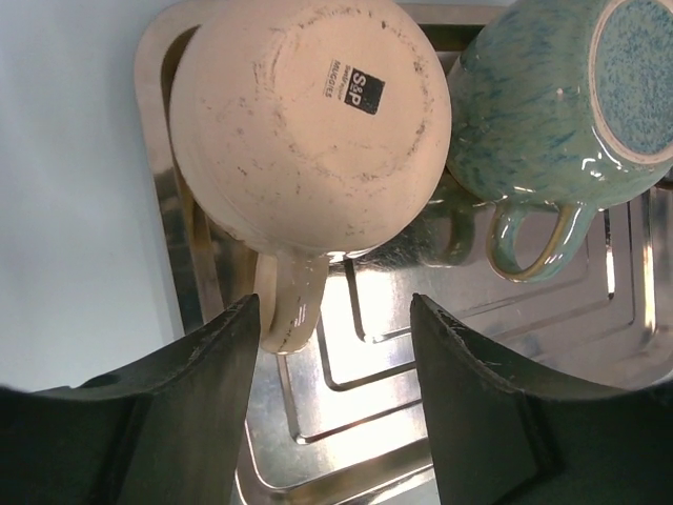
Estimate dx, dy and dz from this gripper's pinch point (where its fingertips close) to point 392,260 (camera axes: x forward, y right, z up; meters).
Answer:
(0.077, 0.031, 0.015)

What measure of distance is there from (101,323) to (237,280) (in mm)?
60

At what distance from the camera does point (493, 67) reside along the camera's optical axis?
17.7 cm

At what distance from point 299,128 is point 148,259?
10.9 cm

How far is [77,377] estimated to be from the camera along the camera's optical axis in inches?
6.91

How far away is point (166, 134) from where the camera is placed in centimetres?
17.4

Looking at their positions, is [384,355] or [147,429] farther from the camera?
[384,355]

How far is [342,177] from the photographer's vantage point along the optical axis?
116 mm

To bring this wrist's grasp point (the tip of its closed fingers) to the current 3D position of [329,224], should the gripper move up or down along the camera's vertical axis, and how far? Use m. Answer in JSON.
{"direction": "up", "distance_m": 0.027}

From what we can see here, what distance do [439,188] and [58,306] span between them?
0.195m

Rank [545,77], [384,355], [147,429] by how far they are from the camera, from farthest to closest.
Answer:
[384,355] → [545,77] → [147,429]

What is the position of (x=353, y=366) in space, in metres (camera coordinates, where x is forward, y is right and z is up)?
(0.222, 0.007, -0.060)

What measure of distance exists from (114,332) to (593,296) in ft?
0.967

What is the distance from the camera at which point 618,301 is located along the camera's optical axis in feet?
0.960

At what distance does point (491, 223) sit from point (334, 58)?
0.480 ft

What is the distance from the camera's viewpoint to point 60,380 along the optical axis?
0.569 ft

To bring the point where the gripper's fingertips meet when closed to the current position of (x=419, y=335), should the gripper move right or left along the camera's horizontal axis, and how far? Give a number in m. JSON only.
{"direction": "right", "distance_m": 0.027}

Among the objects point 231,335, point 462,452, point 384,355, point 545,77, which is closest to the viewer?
point 462,452

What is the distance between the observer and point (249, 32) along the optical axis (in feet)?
0.362

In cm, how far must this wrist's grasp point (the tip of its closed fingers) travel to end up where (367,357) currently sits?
8.5

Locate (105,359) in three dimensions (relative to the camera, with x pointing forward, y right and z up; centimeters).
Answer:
(17.9, -10.3, -4.5)

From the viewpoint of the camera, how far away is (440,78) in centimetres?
12.8

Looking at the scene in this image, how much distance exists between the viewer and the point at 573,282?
276mm

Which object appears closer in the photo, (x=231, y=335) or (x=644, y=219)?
(x=231, y=335)

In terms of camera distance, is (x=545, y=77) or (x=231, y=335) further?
(x=545, y=77)

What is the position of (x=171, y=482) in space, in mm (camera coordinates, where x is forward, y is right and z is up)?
(74, -31, -41)

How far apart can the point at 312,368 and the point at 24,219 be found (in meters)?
0.144
